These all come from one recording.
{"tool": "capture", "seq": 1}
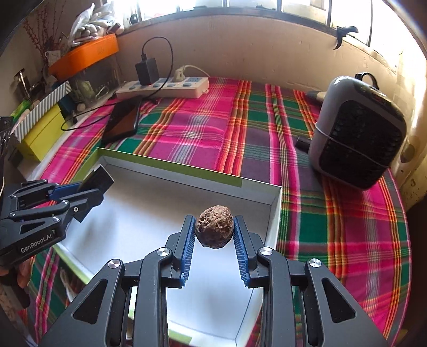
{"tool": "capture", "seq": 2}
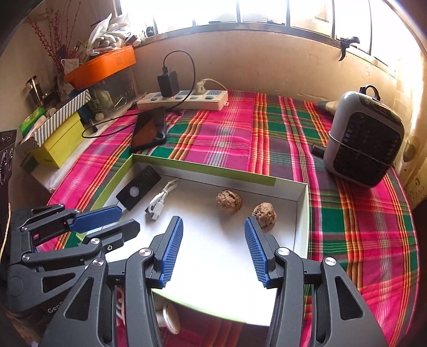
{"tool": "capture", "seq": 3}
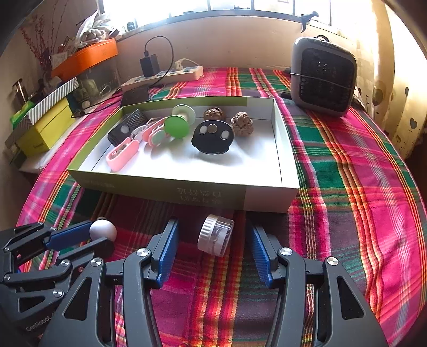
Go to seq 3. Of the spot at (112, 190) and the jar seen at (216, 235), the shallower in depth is the jar seen at (216, 235).
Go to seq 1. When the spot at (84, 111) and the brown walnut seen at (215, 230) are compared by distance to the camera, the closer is the brown walnut seen at (215, 230).
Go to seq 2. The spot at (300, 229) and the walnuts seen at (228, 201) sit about 8.2 cm from each other.
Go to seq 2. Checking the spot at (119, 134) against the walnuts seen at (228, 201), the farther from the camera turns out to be the spot at (119, 134).
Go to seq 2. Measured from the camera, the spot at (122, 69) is 38.1 cm away.
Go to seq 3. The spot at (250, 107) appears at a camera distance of 20.4 cm.
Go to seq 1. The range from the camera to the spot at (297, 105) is 30.1 cm.
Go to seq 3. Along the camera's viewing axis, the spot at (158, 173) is 16.8 cm out.
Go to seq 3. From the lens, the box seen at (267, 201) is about 11.5 cm away.
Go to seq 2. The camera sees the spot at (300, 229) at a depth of 14.8 cm.
